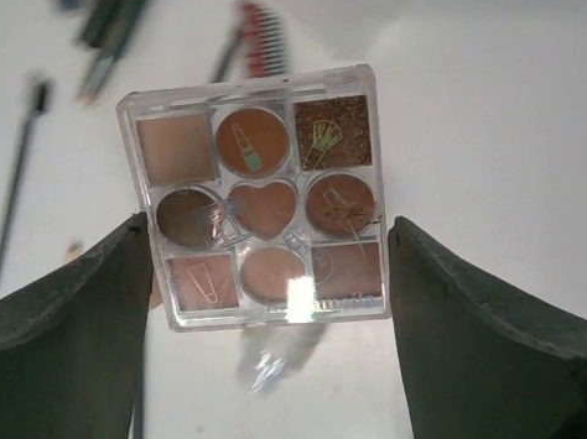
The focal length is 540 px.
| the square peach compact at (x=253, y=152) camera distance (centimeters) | 13.1 |
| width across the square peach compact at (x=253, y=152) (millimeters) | 61 |
